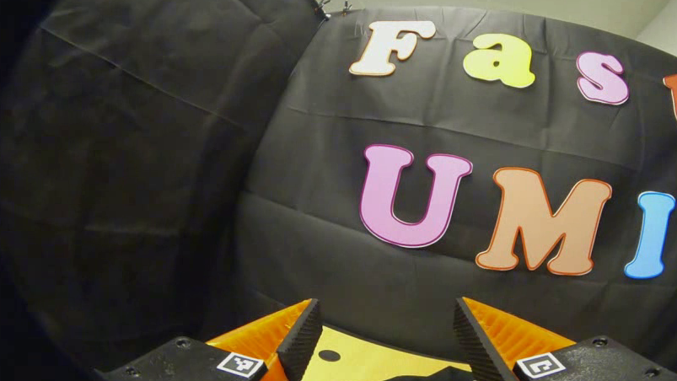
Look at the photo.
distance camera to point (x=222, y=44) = 62.3 cm
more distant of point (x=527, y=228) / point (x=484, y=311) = Point (x=527, y=228)
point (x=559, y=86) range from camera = 47.5 cm
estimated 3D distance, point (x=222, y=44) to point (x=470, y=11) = 85.1 cm
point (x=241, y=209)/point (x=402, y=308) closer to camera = Point (x=402, y=308)
